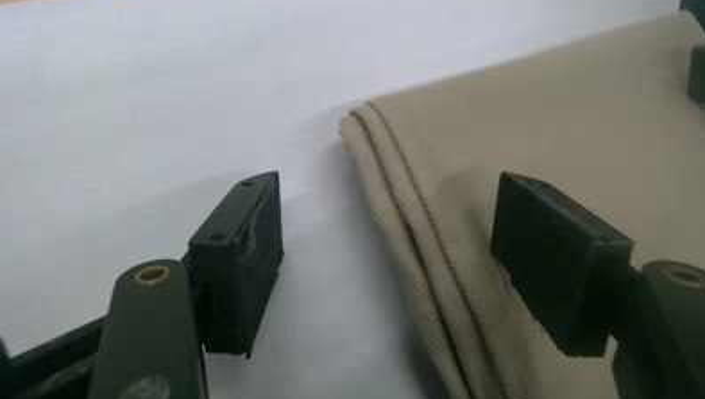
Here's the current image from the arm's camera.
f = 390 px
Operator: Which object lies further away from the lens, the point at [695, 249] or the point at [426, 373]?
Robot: point at [695, 249]
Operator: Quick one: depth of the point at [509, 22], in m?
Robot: 0.169
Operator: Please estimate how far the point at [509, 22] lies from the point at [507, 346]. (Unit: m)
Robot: 0.141
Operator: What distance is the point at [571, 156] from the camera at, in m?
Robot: 0.131
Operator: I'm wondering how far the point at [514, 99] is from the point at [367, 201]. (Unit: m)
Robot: 0.076
